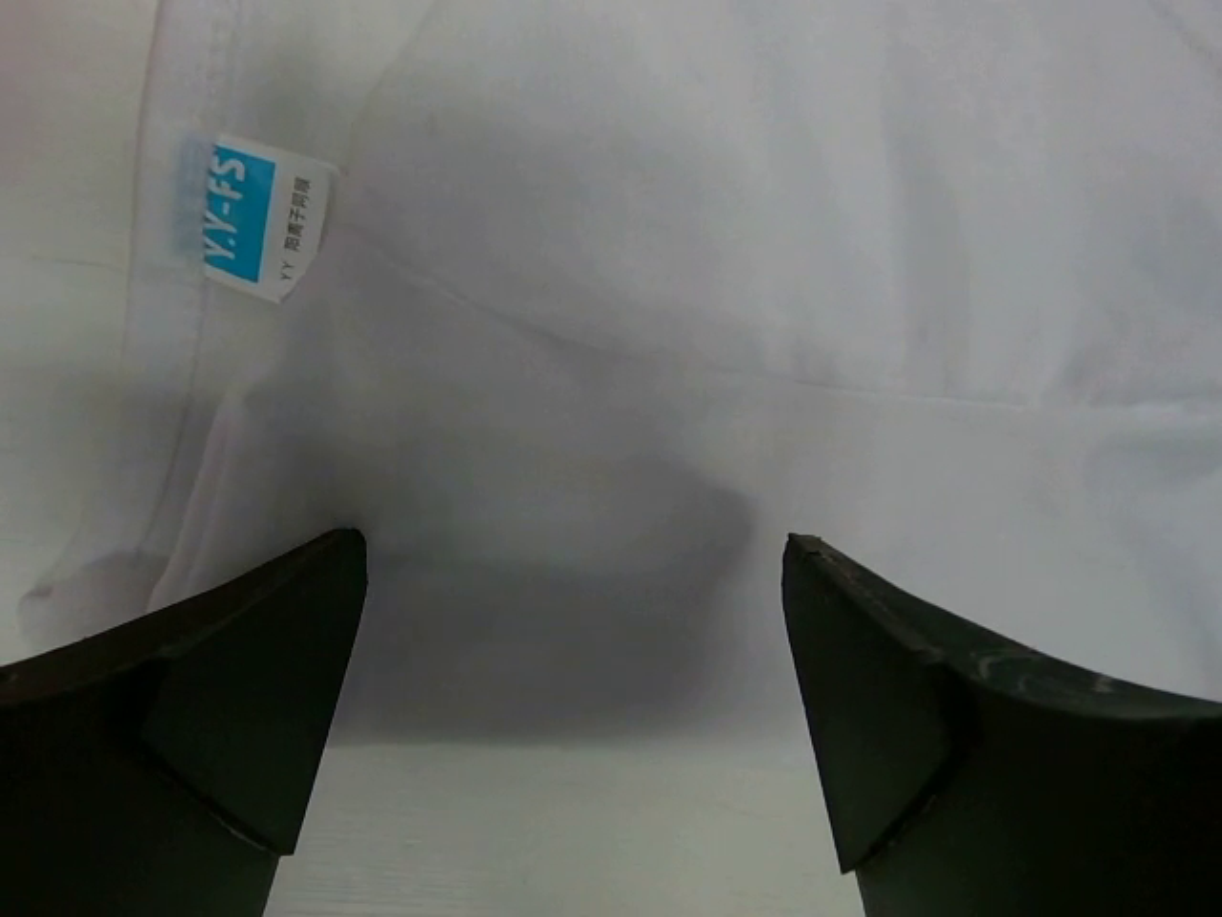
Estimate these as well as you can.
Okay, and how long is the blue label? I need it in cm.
Along its longest axis, the blue label measures 2.1 centimetres.
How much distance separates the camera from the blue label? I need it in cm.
The z-distance from the camera to the blue label is 12.8 centimetres.
